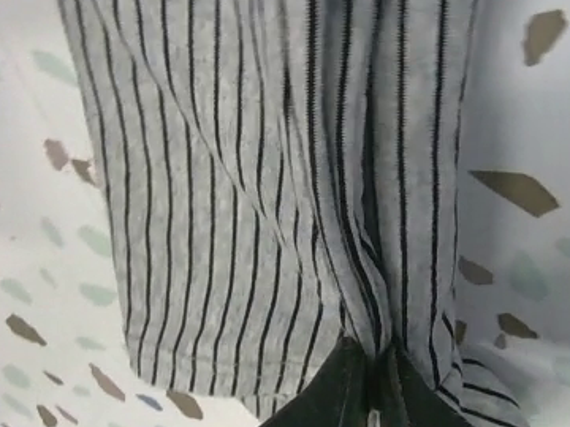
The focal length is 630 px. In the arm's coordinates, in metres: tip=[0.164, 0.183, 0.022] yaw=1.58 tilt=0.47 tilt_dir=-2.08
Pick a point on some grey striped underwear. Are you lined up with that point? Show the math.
Grey striped underwear: at (268, 37)
Spot straight below the gripper: (398, 311)
Offset right in the picture ≈ -0.021 m
Offset up in the picture ≈ 0.071 m
Picture right, in the arm's axes = (cos(yaw), sin(yaw)) = (cos(1.58), sin(1.58)) = (-0.009, 1.000)
Picture up, in the arm's axes = (-sin(yaw), cos(yaw)) = (-1.000, -0.009)
Move = offset right × picture right + offset up × picture up = -0.021 × (-0.009, 1.000) + 0.071 × (-1.000, -0.009) = (-0.071, -0.022) m
Goal = tip + move = (0.164, 0.183) + (-0.071, -0.022) = (0.093, 0.161) m
Length of the move = √((-0.071)² + (-0.022)²) = 0.074 m
Lined up (within 0.02 m)? 0.074 ≥ 0.02, so no
